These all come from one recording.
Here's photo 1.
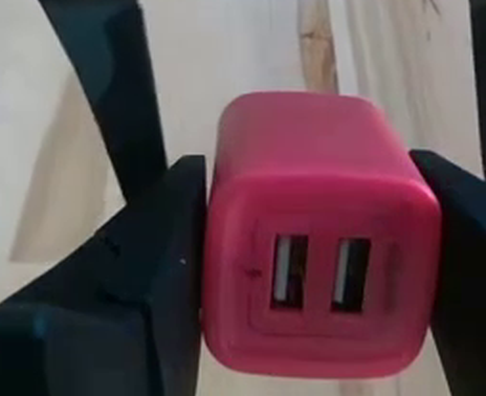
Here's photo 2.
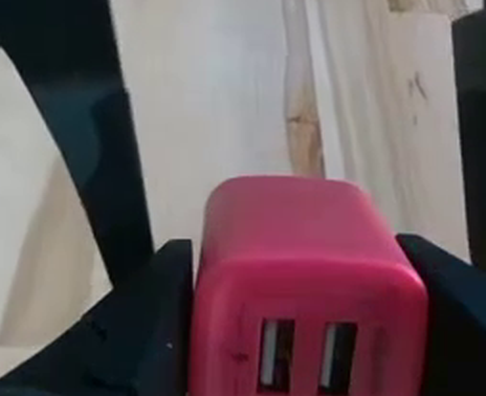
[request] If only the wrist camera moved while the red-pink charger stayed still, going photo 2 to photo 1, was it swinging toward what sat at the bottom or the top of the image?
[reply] the bottom
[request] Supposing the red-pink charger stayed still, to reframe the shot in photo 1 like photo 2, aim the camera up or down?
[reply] up
